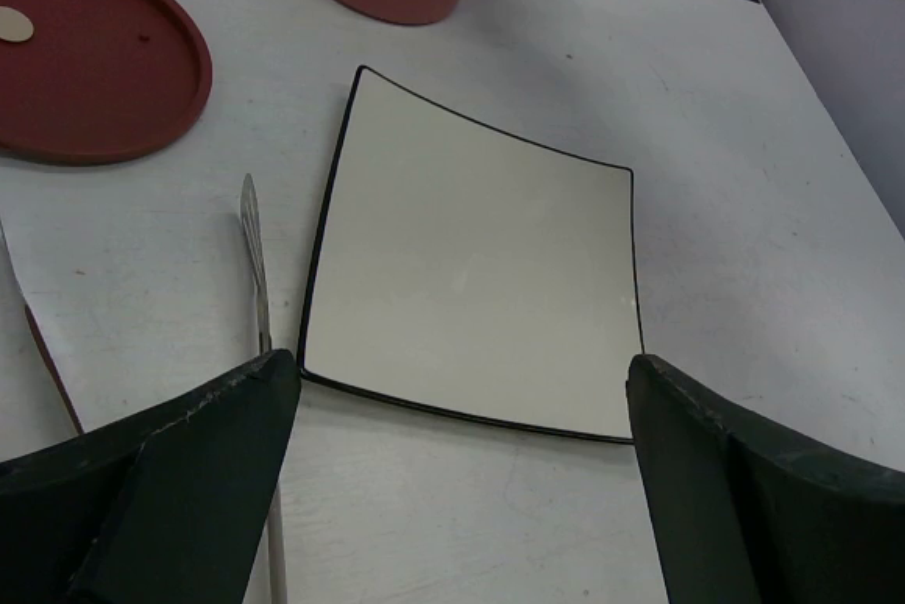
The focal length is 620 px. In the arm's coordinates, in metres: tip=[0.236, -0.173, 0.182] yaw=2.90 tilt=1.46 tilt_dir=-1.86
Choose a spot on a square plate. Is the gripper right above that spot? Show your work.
Square plate: pixel (470, 291)
Spot straight below the gripper: (302, 513)
Gap right in the image: about 0.073 m
Gap up in the image: about 0.131 m
Image right, in the arm's axes = (cos(yaw), sin(yaw)) = (cos(2.90), sin(2.90)) = (-0.971, 0.239)
Image up, in the arm's axes = (-sin(yaw), cos(yaw)) = (-0.239, -0.971)
Move = gap right * image right + gap up * image up = 0.073 * (-0.971, 0.239) + 0.131 * (-0.239, -0.971) = (-0.102, -0.110) m
Target = tip + move = (0.236, -0.173) + (-0.102, -0.110) = (0.134, -0.283) m
Length of the move = sqrt((-0.102)^2 + (-0.110)^2) = 0.150 m
Lined up (within 0.02 m)? 0.150 >= 0.02, so no
